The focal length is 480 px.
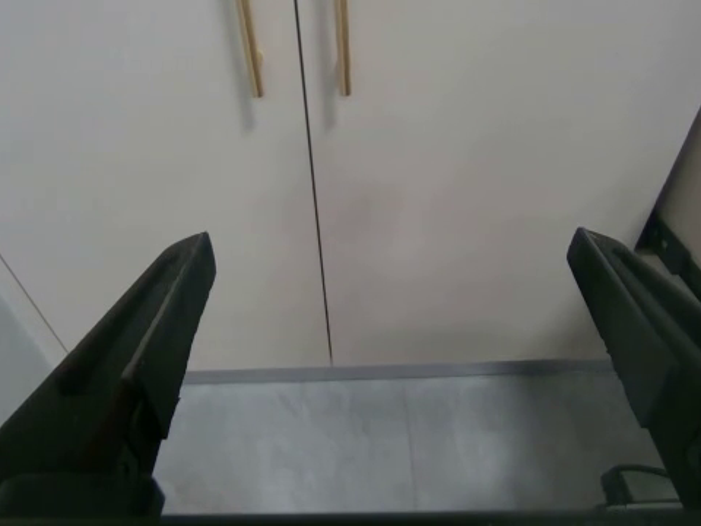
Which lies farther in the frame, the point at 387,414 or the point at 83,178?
the point at 387,414

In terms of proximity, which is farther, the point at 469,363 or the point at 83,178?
the point at 469,363

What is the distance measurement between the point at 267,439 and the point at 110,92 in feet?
1.909

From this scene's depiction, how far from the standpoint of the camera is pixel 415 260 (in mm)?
616

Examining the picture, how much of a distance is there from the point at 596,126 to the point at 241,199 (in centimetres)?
39.3

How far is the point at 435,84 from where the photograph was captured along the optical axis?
459mm

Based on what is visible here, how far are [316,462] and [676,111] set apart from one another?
0.687 metres

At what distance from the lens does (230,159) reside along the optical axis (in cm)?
50.5

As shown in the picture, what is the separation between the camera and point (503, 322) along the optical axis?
0.705 m

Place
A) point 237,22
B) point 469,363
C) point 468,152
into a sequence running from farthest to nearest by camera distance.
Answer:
point 469,363 → point 468,152 → point 237,22

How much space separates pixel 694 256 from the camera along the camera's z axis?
1.733 feet

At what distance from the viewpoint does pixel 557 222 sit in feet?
1.901

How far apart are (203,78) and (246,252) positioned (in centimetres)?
21.7

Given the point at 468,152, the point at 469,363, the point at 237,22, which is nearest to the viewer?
the point at 237,22

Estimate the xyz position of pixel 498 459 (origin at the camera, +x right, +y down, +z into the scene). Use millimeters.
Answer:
(242, 321, 759)

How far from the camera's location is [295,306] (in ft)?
2.184

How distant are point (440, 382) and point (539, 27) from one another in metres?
0.619

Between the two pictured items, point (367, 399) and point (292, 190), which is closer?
point (292, 190)

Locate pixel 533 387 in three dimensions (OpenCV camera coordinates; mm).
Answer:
(334, 228, 849)

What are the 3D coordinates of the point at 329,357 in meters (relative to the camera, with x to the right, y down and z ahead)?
(-0.033, 0.149, 0.749)

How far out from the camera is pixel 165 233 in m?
0.566

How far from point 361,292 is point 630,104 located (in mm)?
383

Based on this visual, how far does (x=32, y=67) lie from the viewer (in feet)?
1.418
